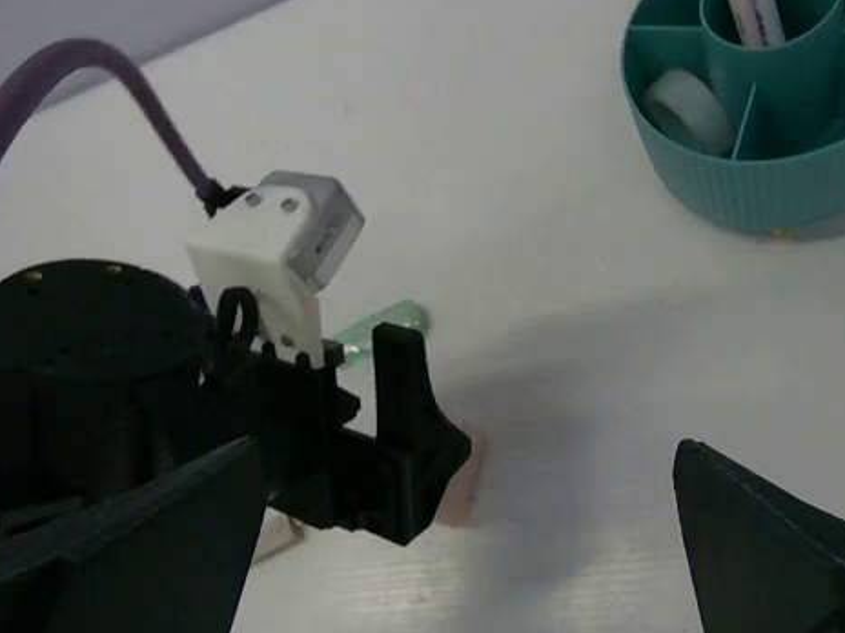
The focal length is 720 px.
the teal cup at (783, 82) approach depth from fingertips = 24.2 cm
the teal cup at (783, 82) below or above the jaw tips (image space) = Above
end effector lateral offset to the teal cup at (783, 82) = Right by 14.2 cm
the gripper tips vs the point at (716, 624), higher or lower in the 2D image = Higher
